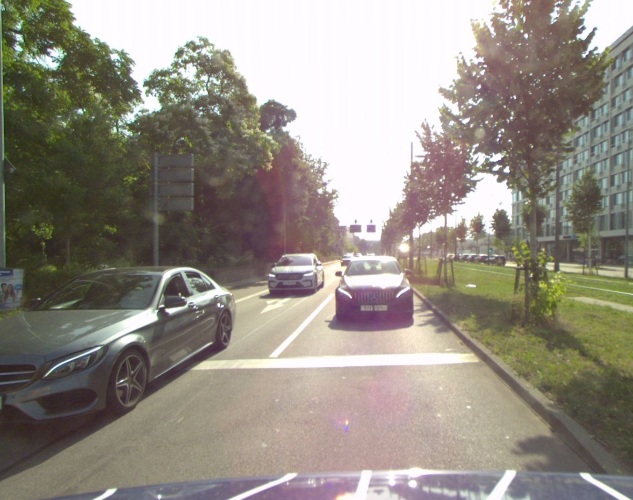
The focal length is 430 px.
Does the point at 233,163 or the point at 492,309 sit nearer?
the point at 492,309

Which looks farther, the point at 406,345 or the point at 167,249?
the point at 167,249

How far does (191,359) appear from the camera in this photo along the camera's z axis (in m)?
6.32

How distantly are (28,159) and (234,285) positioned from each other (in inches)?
422

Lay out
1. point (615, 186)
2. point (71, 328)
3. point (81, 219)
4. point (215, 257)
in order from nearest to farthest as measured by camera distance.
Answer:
1. point (71, 328)
2. point (81, 219)
3. point (215, 257)
4. point (615, 186)

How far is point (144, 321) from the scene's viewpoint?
5.24 metres

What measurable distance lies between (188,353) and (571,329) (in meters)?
7.22

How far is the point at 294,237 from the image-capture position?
4282cm

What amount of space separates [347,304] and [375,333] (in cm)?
114

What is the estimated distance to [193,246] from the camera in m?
21.9

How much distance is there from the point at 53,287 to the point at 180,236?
10963 mm

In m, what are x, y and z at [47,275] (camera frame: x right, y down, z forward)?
(-7.41, 0.74, 12.93)

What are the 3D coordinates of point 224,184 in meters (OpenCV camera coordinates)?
(-5.12, -3.74, 25.54)

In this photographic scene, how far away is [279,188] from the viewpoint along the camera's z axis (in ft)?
103

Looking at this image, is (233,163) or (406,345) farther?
(233,163)

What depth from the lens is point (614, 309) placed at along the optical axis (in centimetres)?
1095

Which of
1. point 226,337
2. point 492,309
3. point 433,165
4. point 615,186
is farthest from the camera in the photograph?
point 615,186

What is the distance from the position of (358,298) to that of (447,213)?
9.67 m

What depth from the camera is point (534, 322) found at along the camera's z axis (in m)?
7.43

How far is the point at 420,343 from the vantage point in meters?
7.64

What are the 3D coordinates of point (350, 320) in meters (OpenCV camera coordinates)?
(0.79, 1.53, 9.16)

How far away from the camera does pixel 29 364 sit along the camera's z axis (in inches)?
162

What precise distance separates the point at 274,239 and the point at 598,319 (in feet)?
99.7
